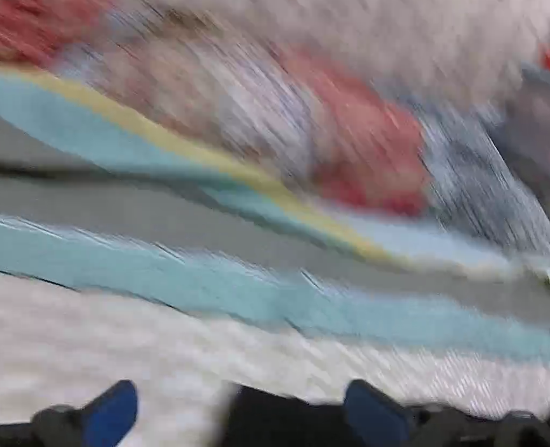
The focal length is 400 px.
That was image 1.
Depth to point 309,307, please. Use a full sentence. From the viewpoint of this photo, point 309,307 is 489mm away.
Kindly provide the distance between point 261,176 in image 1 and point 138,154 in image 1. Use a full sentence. The actual distance between point 261,176 in image 1 and point 138,154 in image 1 is close to 181mm.
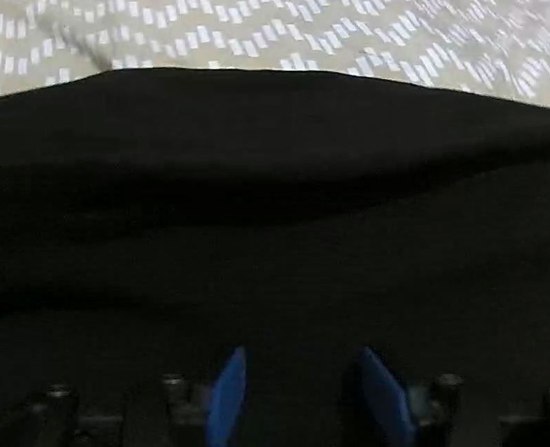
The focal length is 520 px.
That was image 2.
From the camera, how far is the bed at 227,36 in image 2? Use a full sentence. The photo places the bed at 227,36 in image 2 at a depth of 257mm.
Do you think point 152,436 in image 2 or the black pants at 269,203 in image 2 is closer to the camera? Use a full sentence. Of point 152,436 in image 2 and the black pants at 269,203 in image 2, the one in front from the camera's view is point 152,436 in image 2.
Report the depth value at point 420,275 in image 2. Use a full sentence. The distance between the lens and point 420,275 in image 2 is 155mm.
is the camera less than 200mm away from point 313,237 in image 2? yes
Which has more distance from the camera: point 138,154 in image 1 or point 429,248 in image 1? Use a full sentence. Seen from the camera, of point 429,248 in image 1 and point 138,154 in image 1 the further one is point 429,248 in image 1.
